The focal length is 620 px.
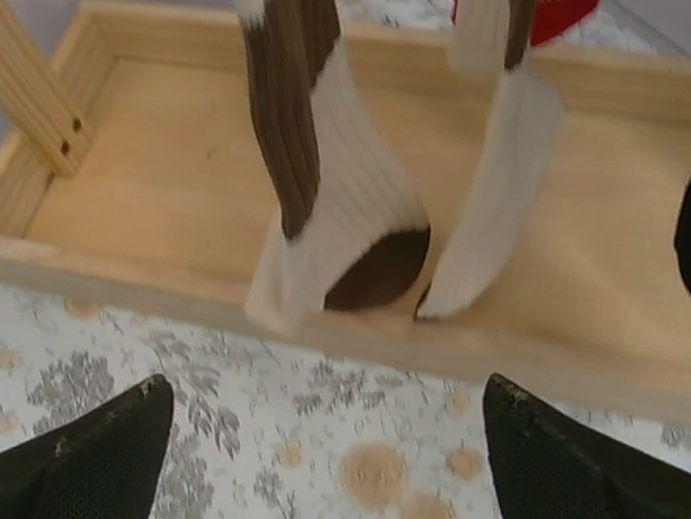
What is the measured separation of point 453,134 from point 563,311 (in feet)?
0.518

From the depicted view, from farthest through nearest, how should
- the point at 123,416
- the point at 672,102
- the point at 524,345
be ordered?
the point at 672,102 → the point at 524,345 → the point at 123,416

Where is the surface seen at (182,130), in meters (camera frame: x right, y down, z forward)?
(-0.129, -0.101, 0.494)

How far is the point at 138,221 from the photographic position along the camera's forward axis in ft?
1.496

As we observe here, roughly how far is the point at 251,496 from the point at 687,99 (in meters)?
0.392

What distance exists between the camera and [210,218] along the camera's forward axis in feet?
1.480

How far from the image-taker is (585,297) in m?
0.396

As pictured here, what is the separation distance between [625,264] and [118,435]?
37.2cm

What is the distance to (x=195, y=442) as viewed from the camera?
378 millimetres

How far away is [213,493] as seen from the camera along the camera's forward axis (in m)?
0.362

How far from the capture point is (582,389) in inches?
13.67

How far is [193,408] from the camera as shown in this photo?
1.277ft

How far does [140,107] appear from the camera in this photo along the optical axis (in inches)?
20.14

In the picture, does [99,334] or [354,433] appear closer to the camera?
[354,433]

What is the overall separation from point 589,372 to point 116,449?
282mm

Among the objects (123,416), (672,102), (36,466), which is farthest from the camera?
(672,102)

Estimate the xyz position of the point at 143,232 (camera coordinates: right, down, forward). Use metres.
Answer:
(-0.148, -0.019, 0.451)

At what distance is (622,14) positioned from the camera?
0.526 meters

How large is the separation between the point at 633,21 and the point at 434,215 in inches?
10.08

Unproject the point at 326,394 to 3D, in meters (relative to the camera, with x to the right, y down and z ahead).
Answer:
(-0.012, 0.086, 0.386)

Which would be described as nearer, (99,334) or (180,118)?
(99,334)

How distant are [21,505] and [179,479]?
31.7 centimetres

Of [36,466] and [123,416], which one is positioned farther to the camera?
[123,416]
